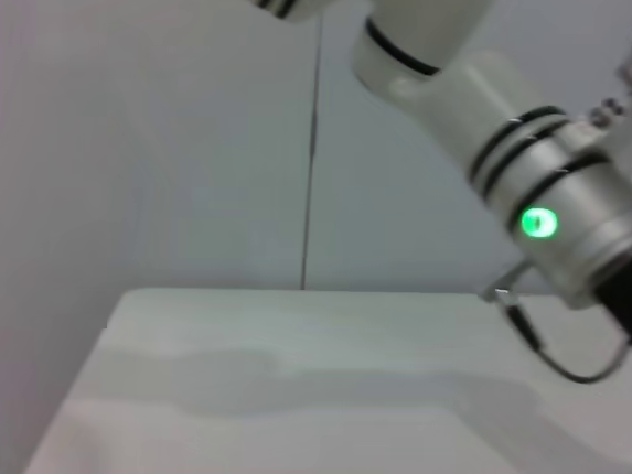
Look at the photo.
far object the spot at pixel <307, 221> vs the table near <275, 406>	The spot at pixel <307, 221>
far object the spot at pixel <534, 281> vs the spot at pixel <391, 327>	The spot at pixel <534, 281>
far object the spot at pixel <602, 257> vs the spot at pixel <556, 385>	The spot at pixel <556, 385>
